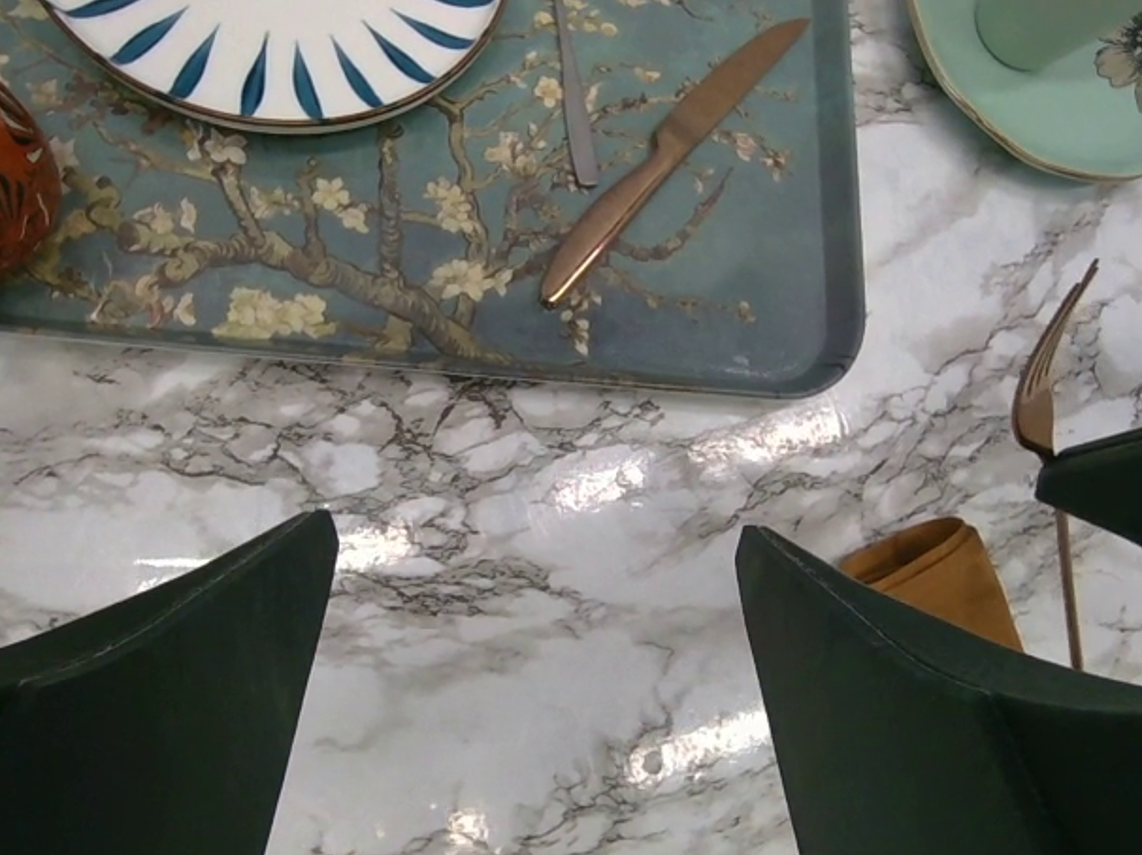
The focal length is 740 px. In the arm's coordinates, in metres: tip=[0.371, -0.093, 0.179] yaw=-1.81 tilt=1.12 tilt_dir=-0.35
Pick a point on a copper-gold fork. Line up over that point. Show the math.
Copper-gold fork: pixel (1035, 388)
Where the gripper would land: (461, 587)
Gap right in the picture ~ 0.164 m
Gap up in the picture ~ 0.054 m
Picture right, in the arm's axes = (cos(yaw), sin(yaw)) = (cos(-1.81), sin(-1.81)) = (-0.237, -0.972)
Picture up, in the arm's axes = (-sin(yaw), cos(yaw)) = (0.972, -0.237)
Move = gap right * picture right + gap up * picture up = 0.164 * (-0.237, -0.972) + 0.054 * (0.972, -0.237) = (0.014, -0.172) m
New position = tip + move = (0.371, -0.093) + (0.014, -0.172) = (0.385, -0.265) m
Distance to move = sqrt(0.014**2 + (-0.172)**2) = 0.173 m
Lined up already (within 0.02 m)? 0.173 >= 0.02, so no
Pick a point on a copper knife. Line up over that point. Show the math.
Copper knife: pixel (703, 106)
Where the gripper would land: (461, 587)
Gap right in the picture ~ 0.110 m
Gap up in the picture ~ 0.230 m
Picture right, in the arm's axes = (cos(yaw), sin(yaw)) = (cos(-1.81), sin(-1.81)) = (-0.237, -0.972)
Picture up, in the arm's axes = (-sin(yaw), cos(yaw)) = (0.972, -0.237)
Move = gap right * picture right + gap up * picture up = 0.110 * (-0.237, -0.972) + 0.230 * (0.972, -0.237) = (0.197, -0.161) m
New position = tip + move = (0.371, -0.093) + (0.197, -0.161) = (0.568, -0.254) m
Distance to move = sqrt(0.197**2 + (-0.161)**2) = 0.254 m
Lined up already (within 0.02 m)? 0.254 >= 0.02, so no
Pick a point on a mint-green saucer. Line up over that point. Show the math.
Mint-green saucer: pixel (1076, 125)
Where the gripper would land: (461, 587)
Gap right in the picture ~ 0.332 m
Gap up in the picture ~ 0.253 m
Picture right, in the arm's axes = (cos(yaw), sin(yaw)) = (cos(-1.81), sin(-1.81)) = (-0.237, -0.972)
Picture up, in the arm's axes = (-sin(yaw), cos(yaw)) = (0.972, -0.237)
Move = gap right * picture right + gap up * picture up = 0.332 * (-0.237, -0.972) + 0.253 * (0.972, -0.237) = (0.167, -0.383) m
New position = tip + move = (0.371, -0.093) + (0.167, -0.383) = (0.538, -0.476) m
Distance to move = sqrt(0.167**2 + (-0.383)**2) = 0.418 m
Lined up already (within 0.02 m)? 0.418 >= 0.02, so no
